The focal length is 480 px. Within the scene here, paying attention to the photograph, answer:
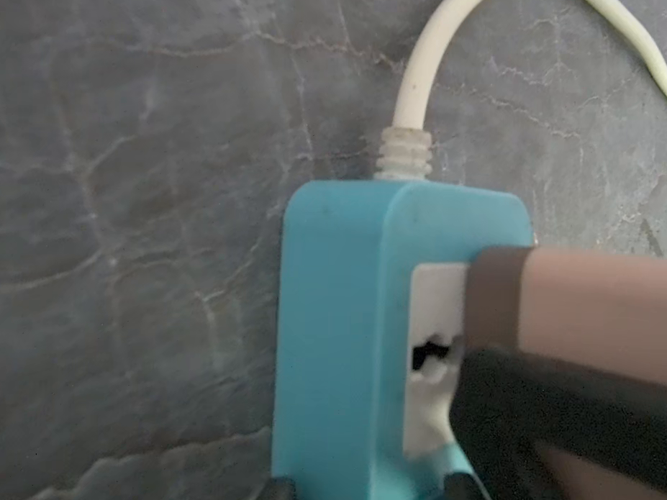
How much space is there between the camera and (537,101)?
0.166 meters

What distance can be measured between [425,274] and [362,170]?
3.8cm

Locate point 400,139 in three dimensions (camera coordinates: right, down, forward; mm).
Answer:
(15, -23, 106)

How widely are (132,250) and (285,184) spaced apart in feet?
0.109

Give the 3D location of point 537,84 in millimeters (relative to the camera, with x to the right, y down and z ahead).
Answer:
(72, -55, 166)

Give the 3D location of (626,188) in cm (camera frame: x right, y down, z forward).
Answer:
(13.8, -2.7, 22.1)

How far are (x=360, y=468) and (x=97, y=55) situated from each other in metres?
0.079

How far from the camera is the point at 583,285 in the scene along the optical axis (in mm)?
78

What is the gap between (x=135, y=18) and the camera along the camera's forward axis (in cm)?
8.4

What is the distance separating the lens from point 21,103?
7.6 centimetres

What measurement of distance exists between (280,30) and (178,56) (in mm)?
23

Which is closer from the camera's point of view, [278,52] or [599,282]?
[599,282]

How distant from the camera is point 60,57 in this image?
0.078m

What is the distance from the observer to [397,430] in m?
0.088

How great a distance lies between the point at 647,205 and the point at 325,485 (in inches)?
8.97

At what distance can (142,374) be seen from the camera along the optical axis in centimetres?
9.0

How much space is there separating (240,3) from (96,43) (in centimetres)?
2.9

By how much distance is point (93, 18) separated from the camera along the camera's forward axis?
8.0 centimetres

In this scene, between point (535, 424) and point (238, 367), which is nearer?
point (535, 424)

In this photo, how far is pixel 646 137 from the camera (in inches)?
9.19

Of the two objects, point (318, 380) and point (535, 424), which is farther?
point (318, 380)
